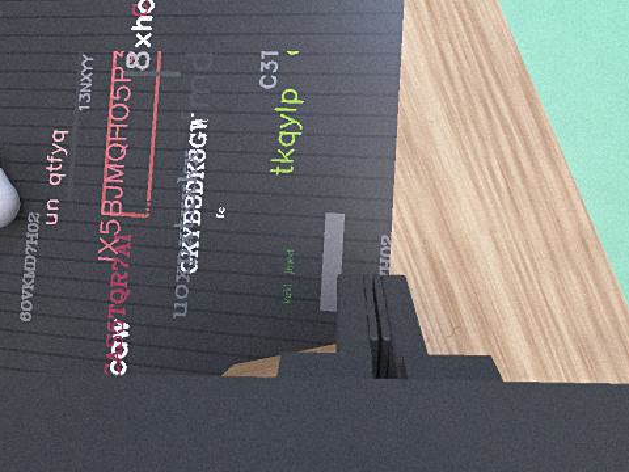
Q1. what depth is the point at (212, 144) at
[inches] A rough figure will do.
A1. approximately 8 in

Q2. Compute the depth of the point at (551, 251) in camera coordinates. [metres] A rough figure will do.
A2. approximately 0.17 m

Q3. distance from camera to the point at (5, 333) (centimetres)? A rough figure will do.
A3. approximately 22 cm

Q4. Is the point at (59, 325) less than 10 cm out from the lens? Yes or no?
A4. no

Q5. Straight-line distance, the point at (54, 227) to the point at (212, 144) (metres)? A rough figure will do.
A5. approximately 0.09 m

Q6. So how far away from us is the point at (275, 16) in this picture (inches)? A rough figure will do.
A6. approximately 7 in

